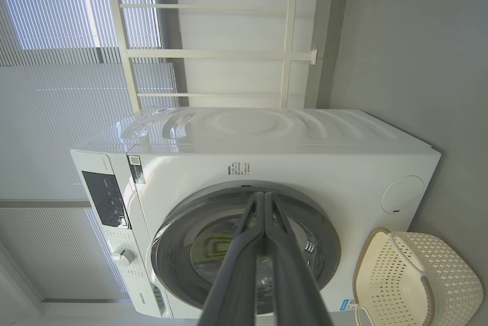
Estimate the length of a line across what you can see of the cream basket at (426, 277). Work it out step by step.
Physical span ≈ 28.0 cm
Opposite edges: (353, 277), (477, 277)
Span in the image = 477 - 353 = 124 px
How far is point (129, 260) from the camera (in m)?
0.55
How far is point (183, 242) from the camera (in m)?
0.51
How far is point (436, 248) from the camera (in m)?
0.44
